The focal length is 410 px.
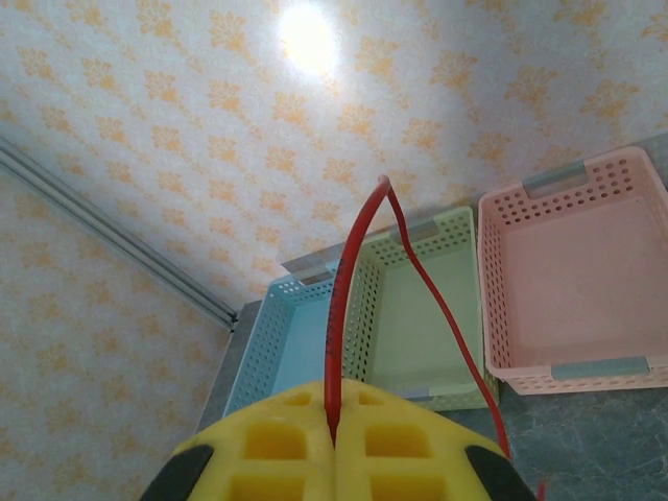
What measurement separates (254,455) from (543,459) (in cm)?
47.5

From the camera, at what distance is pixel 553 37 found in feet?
1.462

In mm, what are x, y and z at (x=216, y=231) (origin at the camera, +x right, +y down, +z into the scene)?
(-240, -31, 804)

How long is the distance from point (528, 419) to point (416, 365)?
168 mm

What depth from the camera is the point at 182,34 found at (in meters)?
0.518

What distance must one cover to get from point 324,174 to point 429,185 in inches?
6.53

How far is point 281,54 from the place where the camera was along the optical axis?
516 mm

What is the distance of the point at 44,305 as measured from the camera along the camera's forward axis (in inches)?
28.14

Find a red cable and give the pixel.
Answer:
(346, 282)

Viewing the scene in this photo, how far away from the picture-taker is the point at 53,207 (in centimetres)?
76.9

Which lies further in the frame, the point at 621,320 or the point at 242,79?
the point at 242,79

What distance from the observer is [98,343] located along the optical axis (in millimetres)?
770

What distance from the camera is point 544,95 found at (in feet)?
1.625

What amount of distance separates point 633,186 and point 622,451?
0.340 metres

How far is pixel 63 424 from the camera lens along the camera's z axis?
690 millimetres

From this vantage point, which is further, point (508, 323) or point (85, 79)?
point (85, 79)

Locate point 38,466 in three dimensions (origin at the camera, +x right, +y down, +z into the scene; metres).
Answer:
(-0.480, 0.350, 0.648)
